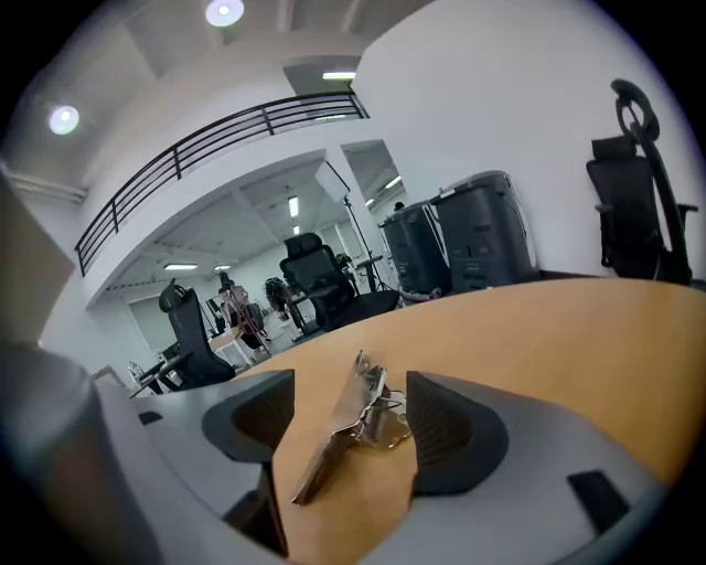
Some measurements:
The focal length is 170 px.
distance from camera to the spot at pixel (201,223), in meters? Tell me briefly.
Seen from the camera, the spot at pixel (201,223) lies at a depth of 2.498 m.
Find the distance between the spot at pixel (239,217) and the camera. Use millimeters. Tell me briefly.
Looking through the camera, the spot at pixel (239,217) is about 3195 mm away.
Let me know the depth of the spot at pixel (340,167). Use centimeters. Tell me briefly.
The range from the camera to the spot at pixel (340,167) is 212.3 cm.
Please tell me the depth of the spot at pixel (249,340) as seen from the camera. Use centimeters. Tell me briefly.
The spot at pixel (249,340) has a depth from the camera of 246.5 cm.
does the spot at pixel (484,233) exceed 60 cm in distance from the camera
yes
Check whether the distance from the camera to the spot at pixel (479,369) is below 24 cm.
yes
